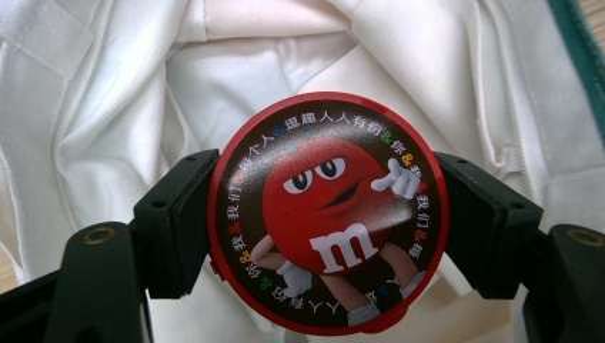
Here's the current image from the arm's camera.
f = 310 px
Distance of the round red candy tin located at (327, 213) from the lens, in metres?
0.072 m
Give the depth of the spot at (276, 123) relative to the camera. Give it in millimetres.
74 mm
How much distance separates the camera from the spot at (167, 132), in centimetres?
18.2 cm
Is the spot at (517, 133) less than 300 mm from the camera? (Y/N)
Y
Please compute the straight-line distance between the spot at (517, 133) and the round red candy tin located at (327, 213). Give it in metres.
0.107 m
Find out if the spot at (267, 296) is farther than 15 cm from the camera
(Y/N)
N
